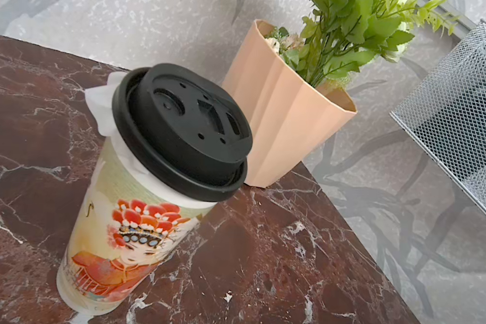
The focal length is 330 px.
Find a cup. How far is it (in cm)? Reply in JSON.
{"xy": [170, 168], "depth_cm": 16.1}
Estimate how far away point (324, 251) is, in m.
0.560
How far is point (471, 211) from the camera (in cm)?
60.5
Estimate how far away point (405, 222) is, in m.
0.679
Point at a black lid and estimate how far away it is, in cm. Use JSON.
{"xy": [183, 127], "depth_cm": 16.9}
